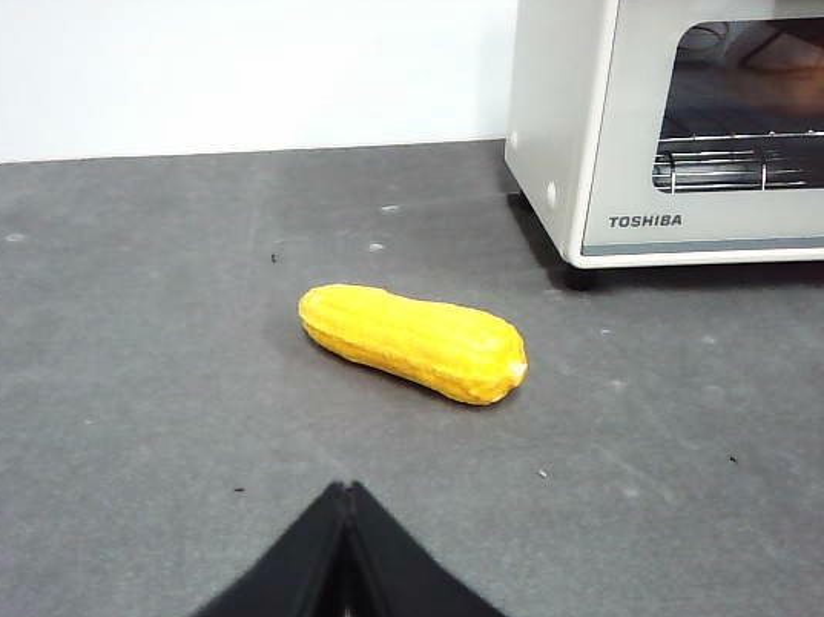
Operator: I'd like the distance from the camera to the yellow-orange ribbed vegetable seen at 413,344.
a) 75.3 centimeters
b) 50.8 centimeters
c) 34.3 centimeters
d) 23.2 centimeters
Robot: c
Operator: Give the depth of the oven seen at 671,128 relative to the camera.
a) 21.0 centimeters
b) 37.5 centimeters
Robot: b
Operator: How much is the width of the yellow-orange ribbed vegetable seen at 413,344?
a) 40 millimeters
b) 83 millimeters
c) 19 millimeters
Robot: a
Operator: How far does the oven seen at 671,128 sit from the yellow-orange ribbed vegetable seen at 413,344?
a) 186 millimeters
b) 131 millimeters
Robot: a
